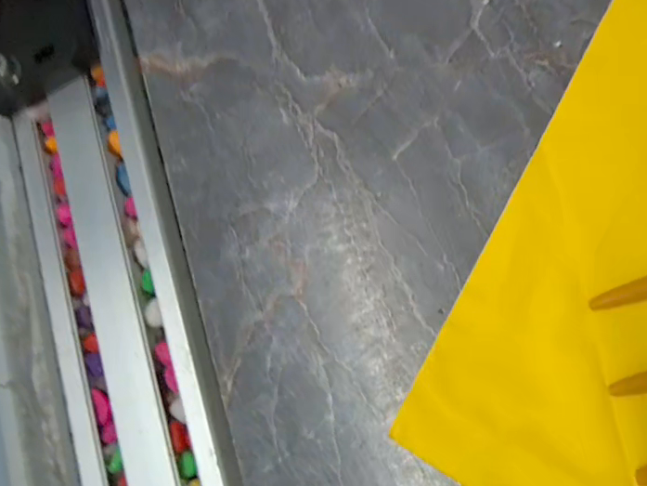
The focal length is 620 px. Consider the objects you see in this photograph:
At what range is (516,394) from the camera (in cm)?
20.1

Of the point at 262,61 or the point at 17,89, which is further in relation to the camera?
the point at 17,89

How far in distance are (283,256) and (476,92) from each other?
0.09 metres

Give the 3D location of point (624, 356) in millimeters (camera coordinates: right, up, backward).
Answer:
(97, -35, -186)

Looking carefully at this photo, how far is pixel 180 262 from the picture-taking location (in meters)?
0.28

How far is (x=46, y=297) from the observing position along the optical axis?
302mm

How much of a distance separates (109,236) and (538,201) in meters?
0.18

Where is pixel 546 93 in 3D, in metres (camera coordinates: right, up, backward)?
(0.081, 0.051, -0.215)

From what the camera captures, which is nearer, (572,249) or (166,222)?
(572,249)

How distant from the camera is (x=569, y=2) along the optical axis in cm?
21.6

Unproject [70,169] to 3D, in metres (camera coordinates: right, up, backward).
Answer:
(-0.103, 0.030, -0.311)

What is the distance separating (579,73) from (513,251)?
0.07 metres

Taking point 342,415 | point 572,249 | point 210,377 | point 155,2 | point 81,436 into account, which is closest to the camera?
point 572,249

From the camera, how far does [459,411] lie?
8.27 inches

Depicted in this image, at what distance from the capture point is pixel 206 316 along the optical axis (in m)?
0.26

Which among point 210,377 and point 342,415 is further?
point 210,377

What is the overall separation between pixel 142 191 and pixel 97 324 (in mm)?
53

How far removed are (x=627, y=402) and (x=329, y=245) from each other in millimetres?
120

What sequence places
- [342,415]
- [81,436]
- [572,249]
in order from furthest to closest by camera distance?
[81,436] → [342,415] → [572,249]

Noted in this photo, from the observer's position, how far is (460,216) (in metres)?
0.22

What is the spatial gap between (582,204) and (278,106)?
130 mm

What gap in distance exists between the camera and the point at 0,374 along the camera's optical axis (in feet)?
0.99

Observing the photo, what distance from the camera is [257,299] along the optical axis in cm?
25.6
